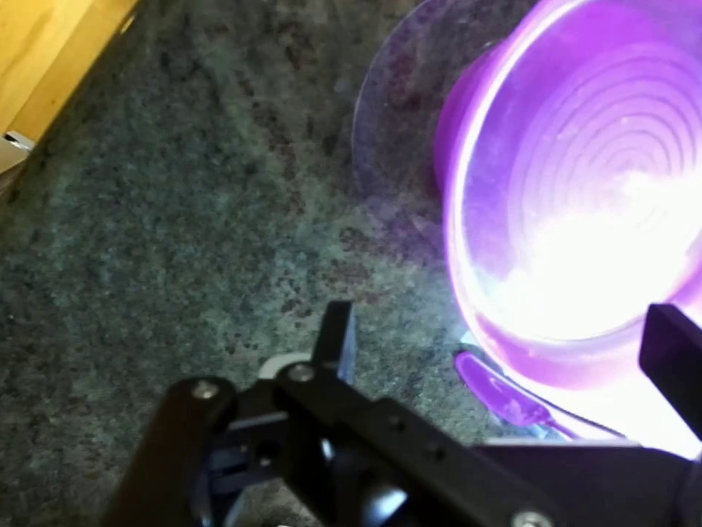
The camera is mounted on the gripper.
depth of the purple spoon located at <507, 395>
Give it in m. Roughly 0.314 m.
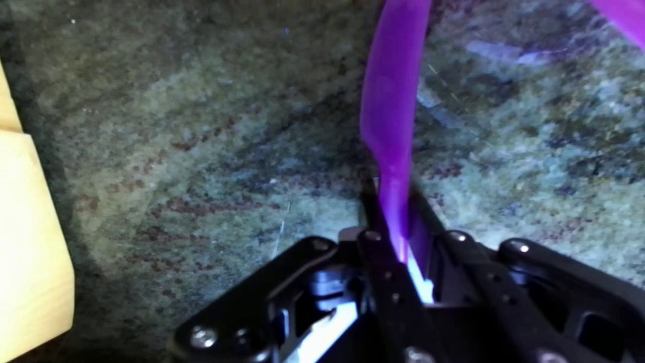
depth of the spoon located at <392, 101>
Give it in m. Roughly 0.143 m.
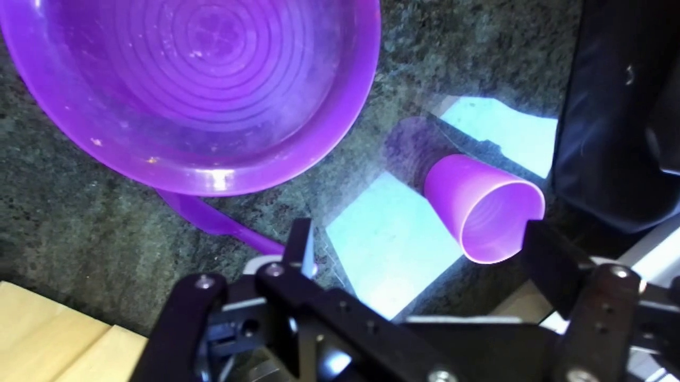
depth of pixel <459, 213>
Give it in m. Roughly 0.300 m.
